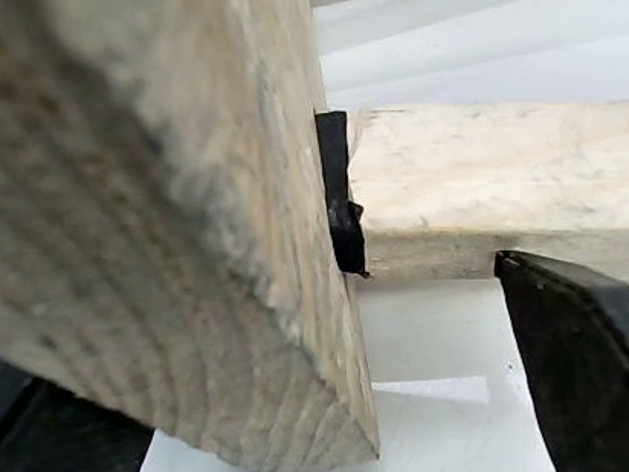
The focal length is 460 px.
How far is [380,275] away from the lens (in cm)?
10.0

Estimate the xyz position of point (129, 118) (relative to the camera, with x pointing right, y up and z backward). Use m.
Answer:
(-0.014, 0.009, -0.036)

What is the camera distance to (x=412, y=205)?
3.57 inches

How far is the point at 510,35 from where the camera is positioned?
0.18 metres

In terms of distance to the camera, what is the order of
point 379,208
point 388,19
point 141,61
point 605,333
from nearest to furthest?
point 141,61
point 605,333
point 379,208
point 388,19

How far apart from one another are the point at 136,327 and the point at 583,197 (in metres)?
0.08

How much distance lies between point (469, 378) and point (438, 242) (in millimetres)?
38

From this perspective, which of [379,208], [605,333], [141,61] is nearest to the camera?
[141,61]

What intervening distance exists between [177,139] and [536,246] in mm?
76

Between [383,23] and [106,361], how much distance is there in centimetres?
18.8

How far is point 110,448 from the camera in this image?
0.07 metres

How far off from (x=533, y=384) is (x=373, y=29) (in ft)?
0.55

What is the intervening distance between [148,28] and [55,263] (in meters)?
0.03

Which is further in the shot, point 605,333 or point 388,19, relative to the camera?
point 388,19

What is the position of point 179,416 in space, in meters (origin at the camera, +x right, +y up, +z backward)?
(-0.019, -0.025, -0.066)

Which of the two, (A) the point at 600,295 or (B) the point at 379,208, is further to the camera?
(B) the point at 379,208

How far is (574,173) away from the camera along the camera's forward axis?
0.306 ft

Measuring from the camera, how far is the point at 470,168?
0.10 m

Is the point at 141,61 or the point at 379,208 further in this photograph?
the point at 379,208

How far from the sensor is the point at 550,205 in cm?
9.0

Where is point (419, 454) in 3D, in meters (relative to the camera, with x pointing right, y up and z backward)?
(0.023, -0.048, -0.100)

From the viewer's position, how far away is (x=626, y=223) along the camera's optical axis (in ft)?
0.28

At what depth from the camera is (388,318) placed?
118mm
